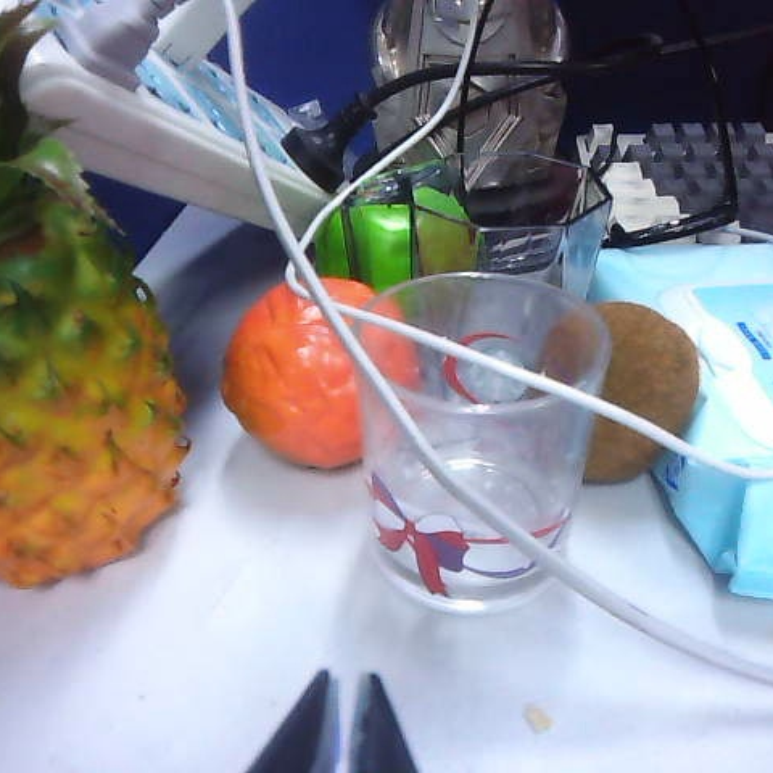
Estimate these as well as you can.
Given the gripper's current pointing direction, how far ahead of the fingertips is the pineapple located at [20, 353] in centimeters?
11.9 centimeters
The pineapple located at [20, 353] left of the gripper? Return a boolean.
True
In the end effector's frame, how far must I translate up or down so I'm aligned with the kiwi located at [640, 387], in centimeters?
Down by 4.7 centimeters
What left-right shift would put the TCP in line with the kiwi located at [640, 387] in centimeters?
Right by 8.7 centimeters
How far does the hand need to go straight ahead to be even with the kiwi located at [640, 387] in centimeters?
16.5 centimeters
